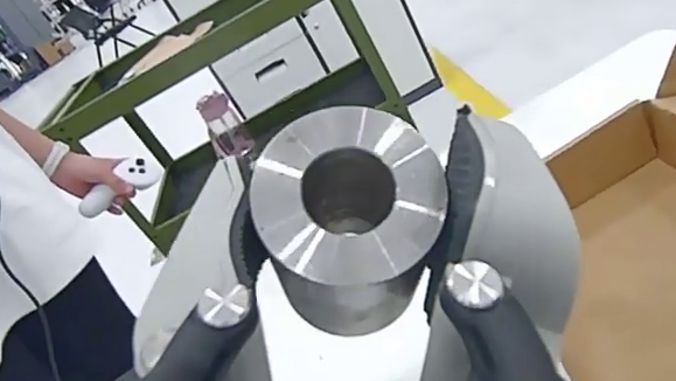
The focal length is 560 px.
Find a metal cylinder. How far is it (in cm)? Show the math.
Position in the image: (345, 191)
Edges: (269, 255), (443, 175)
Apparent span = √((443 - 269)² + (255 - 175)²) = 192 px
True span ≈ 3.8 cm
Depth = focal length · true span / apparent span = 560 · 3.8 / 192 = 11.1 cm
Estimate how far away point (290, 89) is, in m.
2.133
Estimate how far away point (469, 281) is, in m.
0.088
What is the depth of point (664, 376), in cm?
36.9
